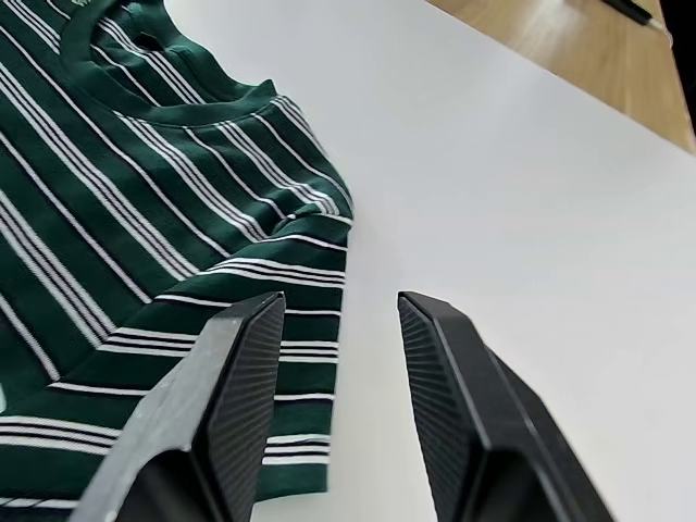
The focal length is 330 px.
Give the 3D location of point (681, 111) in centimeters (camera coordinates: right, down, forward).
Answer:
(42.8, -21.5, 41.1)

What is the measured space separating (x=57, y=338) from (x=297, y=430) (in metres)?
0.10

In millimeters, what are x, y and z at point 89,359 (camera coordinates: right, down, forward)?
(-95, 30, 123)

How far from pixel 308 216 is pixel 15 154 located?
0.453ft

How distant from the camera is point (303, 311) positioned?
0.15 m

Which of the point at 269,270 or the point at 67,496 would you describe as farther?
the point at 269,270

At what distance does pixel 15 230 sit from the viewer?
135 mm

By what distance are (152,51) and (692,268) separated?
1.314ft

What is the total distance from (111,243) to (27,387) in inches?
2.47

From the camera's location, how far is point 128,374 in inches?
4.85

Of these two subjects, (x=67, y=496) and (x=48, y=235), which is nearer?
(x=67, y=496)

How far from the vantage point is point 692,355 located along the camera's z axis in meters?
0.20

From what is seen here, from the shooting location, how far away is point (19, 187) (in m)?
0.14

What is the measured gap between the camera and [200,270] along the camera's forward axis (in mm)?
149

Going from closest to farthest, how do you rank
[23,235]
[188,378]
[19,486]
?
[188,378], [19,486], [23,235]

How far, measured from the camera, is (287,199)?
178 millimetres

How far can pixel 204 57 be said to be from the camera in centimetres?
21.1

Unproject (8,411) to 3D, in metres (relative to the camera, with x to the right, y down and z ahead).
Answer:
(-0.113, 0.044, 0.108)

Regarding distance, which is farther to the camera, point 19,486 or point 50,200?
point 50,200

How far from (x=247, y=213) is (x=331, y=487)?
128mm

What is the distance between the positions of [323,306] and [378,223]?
0.06 m

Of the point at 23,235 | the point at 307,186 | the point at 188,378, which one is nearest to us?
the point at 188,378

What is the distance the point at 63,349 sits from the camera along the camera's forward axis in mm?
122
